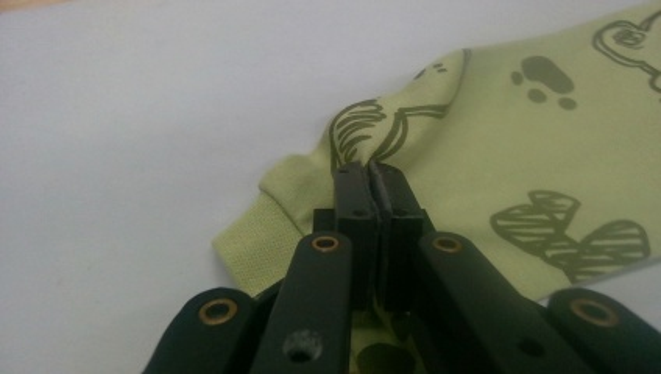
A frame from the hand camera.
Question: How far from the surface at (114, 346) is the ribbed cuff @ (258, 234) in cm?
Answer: 5.0

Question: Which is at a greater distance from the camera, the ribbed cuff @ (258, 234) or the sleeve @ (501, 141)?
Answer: sleeve

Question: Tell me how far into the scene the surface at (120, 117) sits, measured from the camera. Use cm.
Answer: 13.5

